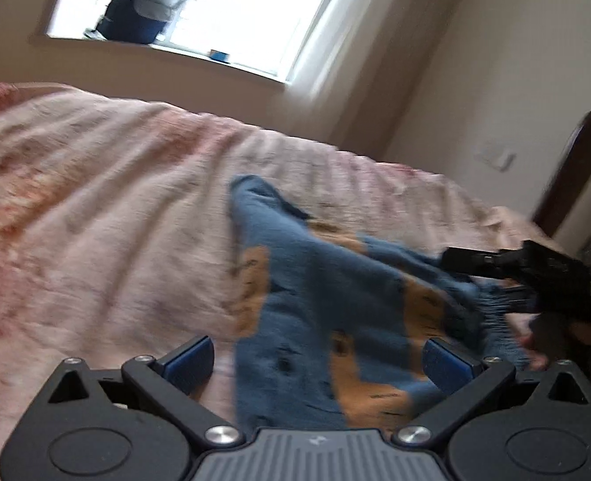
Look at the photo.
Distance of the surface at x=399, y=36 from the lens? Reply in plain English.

The surface at x=399, y=36 appears at a camera distance of 149.6 centimeters.

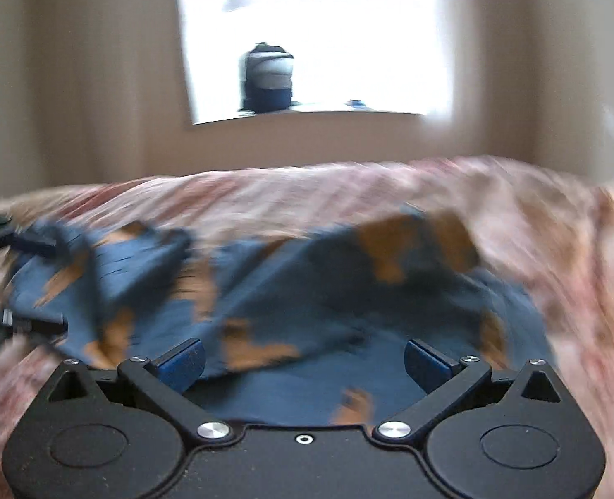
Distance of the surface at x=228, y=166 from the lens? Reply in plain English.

The surface at x=228, y=166 appears at a camera distance of 182.9 centimeters.

